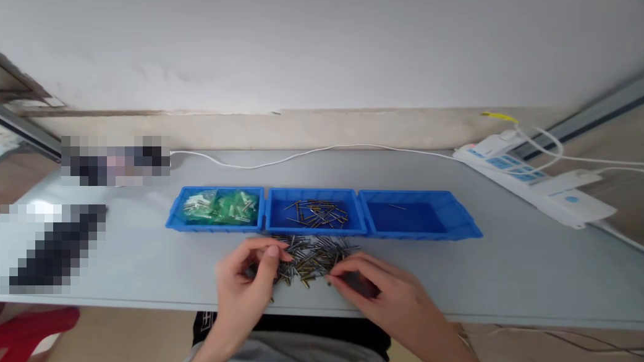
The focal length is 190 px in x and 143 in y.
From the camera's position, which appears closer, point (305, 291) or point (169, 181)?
point (305, 291)

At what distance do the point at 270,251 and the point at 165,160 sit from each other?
358mm

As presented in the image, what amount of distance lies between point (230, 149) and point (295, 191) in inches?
8.78

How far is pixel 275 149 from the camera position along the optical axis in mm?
459

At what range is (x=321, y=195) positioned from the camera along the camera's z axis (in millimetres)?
355

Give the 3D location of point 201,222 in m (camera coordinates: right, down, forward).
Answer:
(-0.201, 0.094, 0.289)

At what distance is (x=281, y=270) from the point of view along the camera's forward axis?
0.915 feet

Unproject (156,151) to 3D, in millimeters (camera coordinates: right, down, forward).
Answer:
(-354, -84, 340)

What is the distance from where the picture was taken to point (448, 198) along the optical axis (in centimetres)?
37.8

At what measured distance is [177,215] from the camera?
0.876 feet

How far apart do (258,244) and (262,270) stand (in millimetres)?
35

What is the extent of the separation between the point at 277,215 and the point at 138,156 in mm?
332

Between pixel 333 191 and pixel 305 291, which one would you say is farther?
pixel 333 191

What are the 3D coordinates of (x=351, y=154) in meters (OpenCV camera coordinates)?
(0.065, -0.085, 0.495)

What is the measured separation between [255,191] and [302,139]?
0.675ft

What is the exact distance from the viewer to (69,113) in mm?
274

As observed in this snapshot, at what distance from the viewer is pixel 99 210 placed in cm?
26.7

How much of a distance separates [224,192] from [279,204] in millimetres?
105

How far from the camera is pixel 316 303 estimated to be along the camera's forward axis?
26.7cm

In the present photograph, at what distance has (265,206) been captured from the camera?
0.987ft
